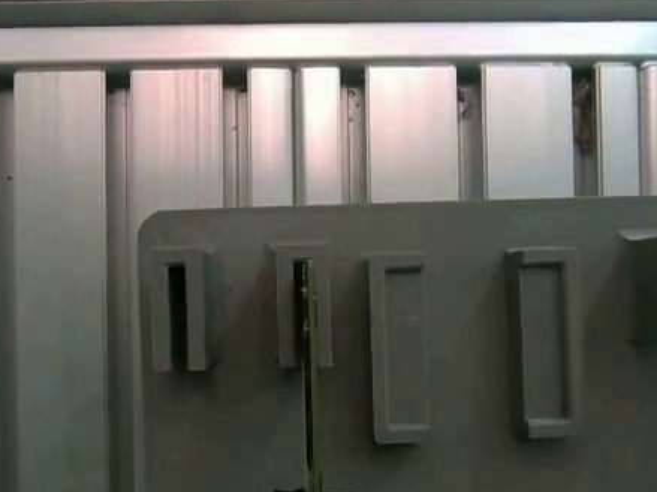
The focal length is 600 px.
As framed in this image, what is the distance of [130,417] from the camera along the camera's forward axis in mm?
188

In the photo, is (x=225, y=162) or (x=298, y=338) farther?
(x=225, y=162)

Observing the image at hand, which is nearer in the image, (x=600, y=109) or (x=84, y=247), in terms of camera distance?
(x=84, y=247)

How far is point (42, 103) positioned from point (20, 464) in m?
0.121

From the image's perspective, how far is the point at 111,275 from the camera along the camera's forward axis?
7.58 inches

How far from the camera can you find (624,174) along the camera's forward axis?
8.33 inches

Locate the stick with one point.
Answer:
(310, 368)

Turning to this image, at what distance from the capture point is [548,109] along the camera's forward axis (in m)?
0.211

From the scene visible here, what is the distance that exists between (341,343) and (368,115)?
0.077 meters

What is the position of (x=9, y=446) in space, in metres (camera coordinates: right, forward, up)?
(-0.106, 0.184, -0.067)

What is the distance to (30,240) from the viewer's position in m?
0.191

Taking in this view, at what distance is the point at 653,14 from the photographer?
219 mm

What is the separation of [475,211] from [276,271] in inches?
2.63

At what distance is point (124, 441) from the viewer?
18.8 centimetres

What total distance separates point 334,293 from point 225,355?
0.040 meters

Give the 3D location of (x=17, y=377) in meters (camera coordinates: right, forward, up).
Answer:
(-0.103, 0.186, -0.044)

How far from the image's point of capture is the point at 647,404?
0.198m
